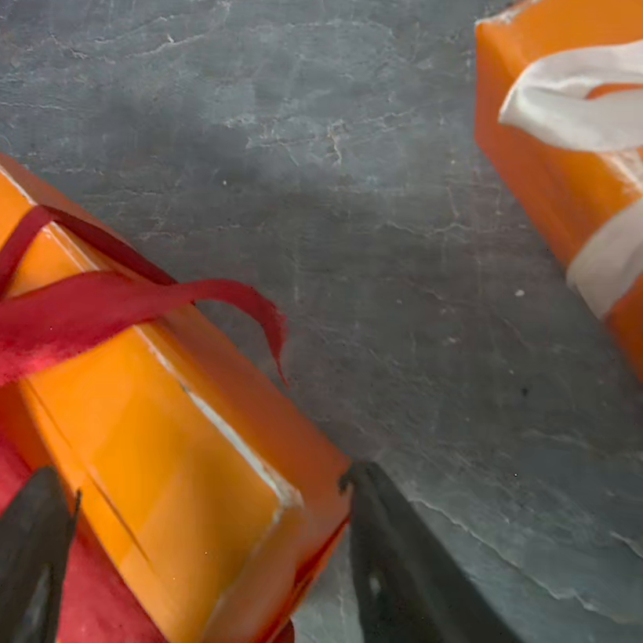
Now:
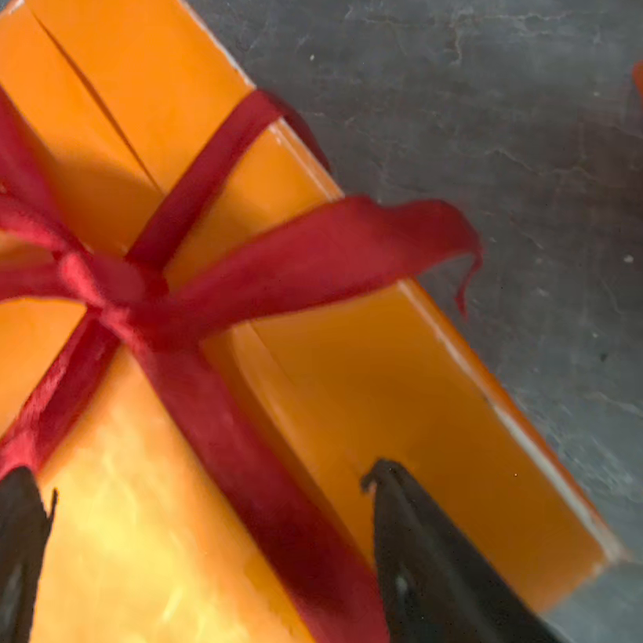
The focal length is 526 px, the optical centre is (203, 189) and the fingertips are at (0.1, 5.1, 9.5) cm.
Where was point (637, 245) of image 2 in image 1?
[522, 278]
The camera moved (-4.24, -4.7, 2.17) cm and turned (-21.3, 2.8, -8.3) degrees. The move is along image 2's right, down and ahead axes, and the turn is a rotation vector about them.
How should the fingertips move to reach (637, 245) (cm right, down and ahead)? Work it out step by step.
Same point in image 1: (522, 278)
Lens distortion: small
With the camera's turn undone = (522, 278) rotated by (21.3, -2.8, 8.3) degrees = (484, 123)
Parallax in x = 484 − 637 = -153 px
Pixels from centre = 484 − 203 = 281 px
Depth = (focal length × move right − pixels from centre × move ahead) / parallax = (526 × (-4.24) − 281 × 2.17) / (-153) = (-2230.24 − 609.77) / (-153) = -2840.01 / (-153) = 18.6 cm
Right of the camera ≈ 15.4 cm
Down from the camera ≈ 1.8 cm
Offset = (right, down, depth) − fingertips = (15.4, 1.8, 18.6) − (0.1, 5.1, 9.5) = (15.3, -3.3, 9.1) cm
Between the fingers? no
